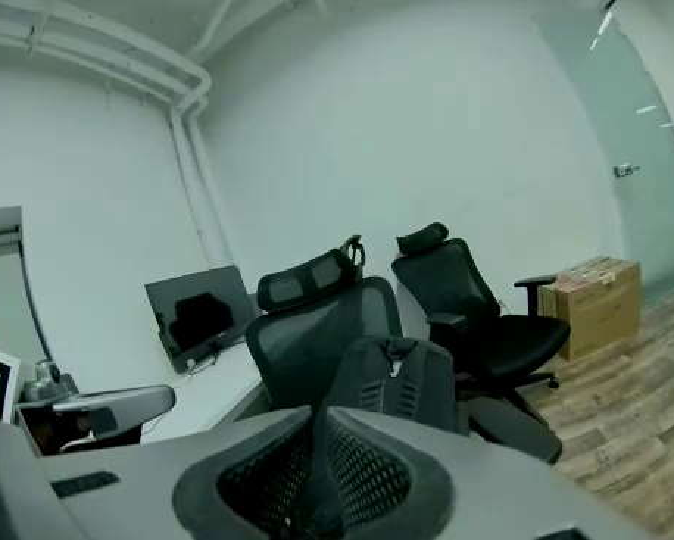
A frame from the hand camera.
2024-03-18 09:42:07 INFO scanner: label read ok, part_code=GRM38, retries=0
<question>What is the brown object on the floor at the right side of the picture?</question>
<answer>A cardboard box</answer>
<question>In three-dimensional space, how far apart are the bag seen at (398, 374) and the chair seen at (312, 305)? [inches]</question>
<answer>15.2 in</answer>
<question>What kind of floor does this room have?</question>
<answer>The floor has a wood-look plank pattern in brownish tones.</answer>
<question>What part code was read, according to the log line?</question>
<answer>GRM38</answer>
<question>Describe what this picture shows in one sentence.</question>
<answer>It shows a small office with black mesh chairs, a backpack resting on one of them, a monitor on a white desk and a cardboard box by a glass door, with dark gripper fingers at the bottom.</answer>
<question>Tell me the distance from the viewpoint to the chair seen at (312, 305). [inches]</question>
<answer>Its depth is about 31.1 in.</answer>
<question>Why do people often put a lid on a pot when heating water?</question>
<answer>A lid keeps the heat in, so the water boils sooner.</answer>
